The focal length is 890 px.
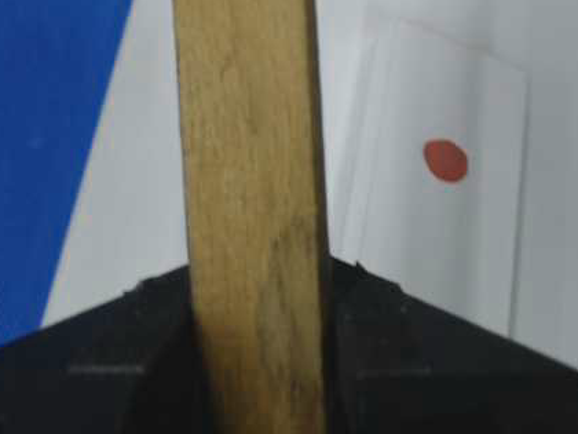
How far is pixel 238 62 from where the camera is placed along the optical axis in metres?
0.111

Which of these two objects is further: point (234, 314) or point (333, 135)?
point (333, 135)

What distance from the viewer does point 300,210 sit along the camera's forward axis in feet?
0.364

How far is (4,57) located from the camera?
28.8cm

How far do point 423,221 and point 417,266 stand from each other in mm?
16

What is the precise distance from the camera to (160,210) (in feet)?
0.934

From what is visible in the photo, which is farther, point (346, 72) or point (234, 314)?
point (346, 72)

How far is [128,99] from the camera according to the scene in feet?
0.966

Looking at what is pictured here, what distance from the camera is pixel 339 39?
323mm

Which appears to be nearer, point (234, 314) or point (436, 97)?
point (234, 314)

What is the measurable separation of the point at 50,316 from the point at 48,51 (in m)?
0.089

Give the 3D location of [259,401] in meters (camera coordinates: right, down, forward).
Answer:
(-0.004, 0.023, 0.113)

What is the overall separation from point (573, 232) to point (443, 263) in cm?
7.8

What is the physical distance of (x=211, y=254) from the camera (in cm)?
11.3

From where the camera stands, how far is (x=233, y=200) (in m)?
0.112

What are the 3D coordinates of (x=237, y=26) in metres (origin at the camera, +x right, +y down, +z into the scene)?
(-0.006, -0.023, 0.111)

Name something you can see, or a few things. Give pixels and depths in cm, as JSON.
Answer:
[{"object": "handle", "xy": [249, 160], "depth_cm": 11.1}]

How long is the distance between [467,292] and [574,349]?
0.060 metres
